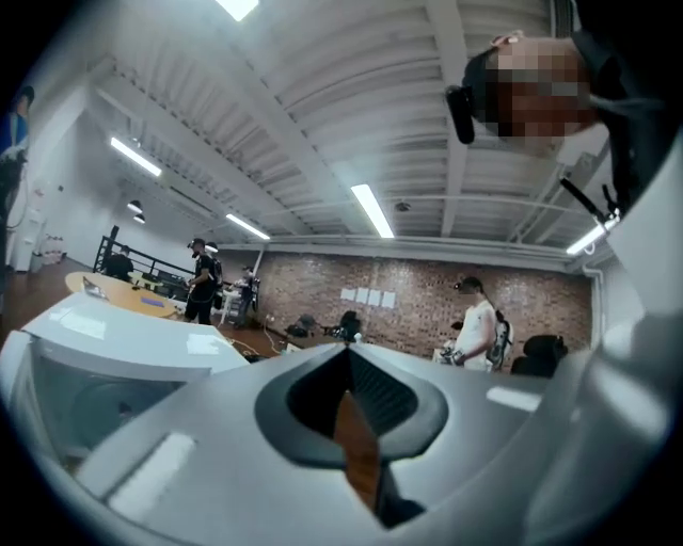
depth at point (377, 187) ... 7 ft
camera-to-point (475, 240) distance ... 7 ft
point (439, 257) depth estimate ... 9 ft
point (317, 290) observed depth ... 12 ft
d(point (270, 167), point (377, 187)) ... 5 ft
estimated depth of point (270, 167) ... 7 ft
straight-line distance point (475, 240) to point (326, 275) ... 9 ft
